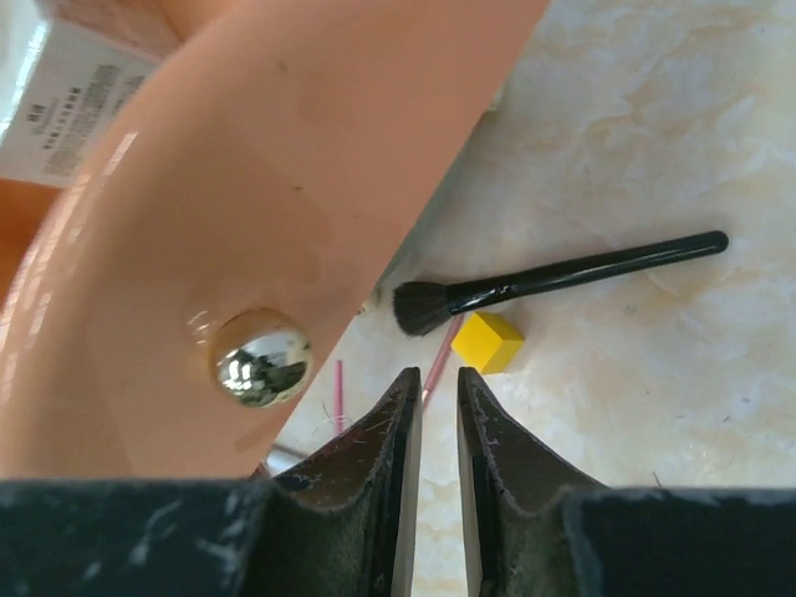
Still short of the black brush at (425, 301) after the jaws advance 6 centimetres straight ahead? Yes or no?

yes

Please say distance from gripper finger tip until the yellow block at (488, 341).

14 centimetres

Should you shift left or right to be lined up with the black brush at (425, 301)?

left

